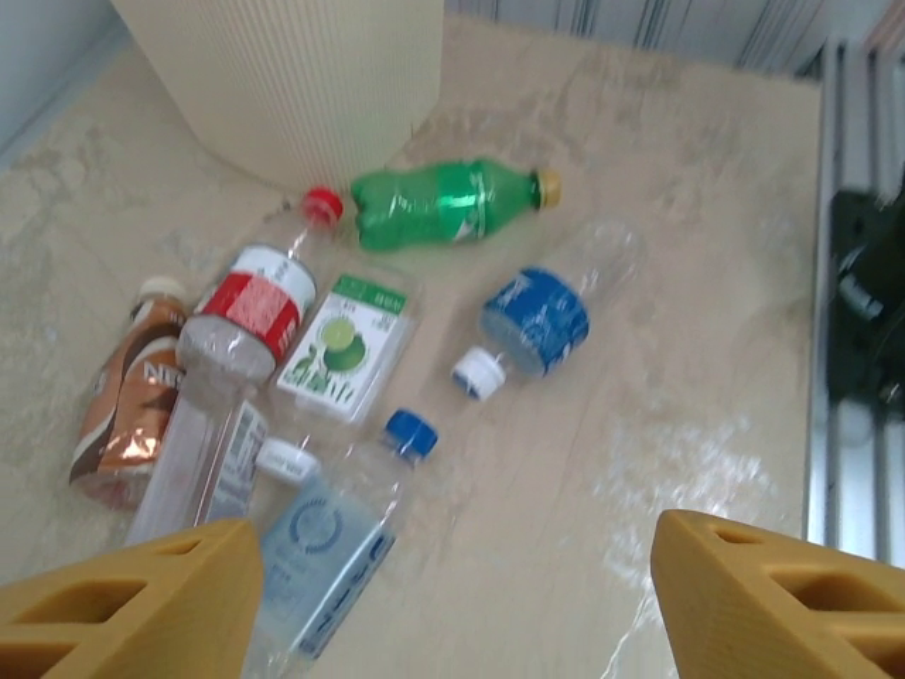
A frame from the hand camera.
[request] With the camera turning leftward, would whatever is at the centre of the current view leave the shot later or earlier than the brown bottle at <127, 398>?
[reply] Earlier.
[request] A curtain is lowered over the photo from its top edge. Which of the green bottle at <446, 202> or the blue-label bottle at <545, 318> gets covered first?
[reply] The green bottle.
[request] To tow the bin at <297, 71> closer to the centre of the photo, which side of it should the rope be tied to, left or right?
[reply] Right.
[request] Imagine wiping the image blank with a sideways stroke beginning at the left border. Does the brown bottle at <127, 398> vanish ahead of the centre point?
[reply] Yes.
